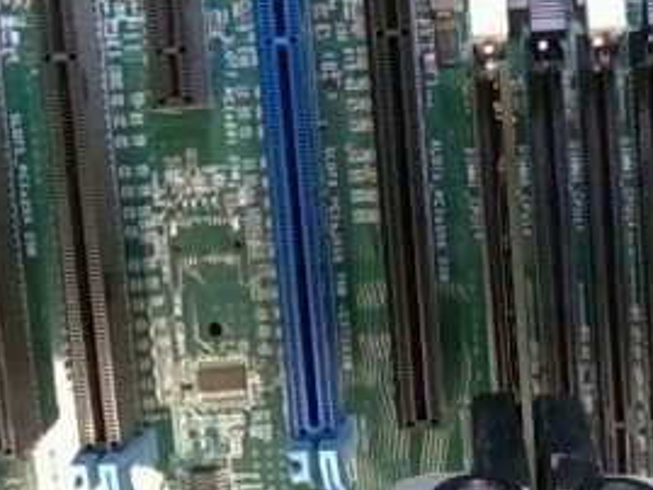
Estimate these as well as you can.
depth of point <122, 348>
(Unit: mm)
198 mm
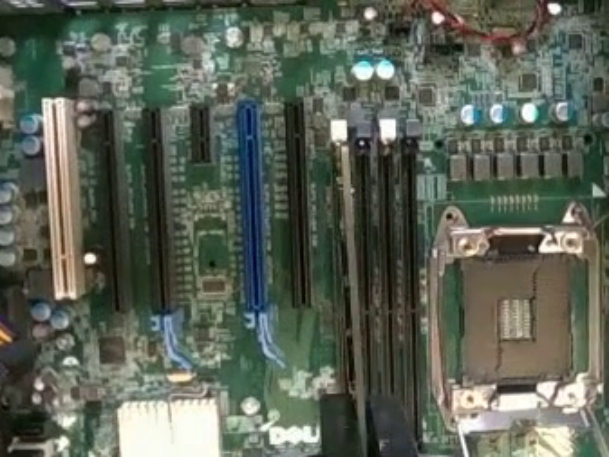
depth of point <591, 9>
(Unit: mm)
313 mm
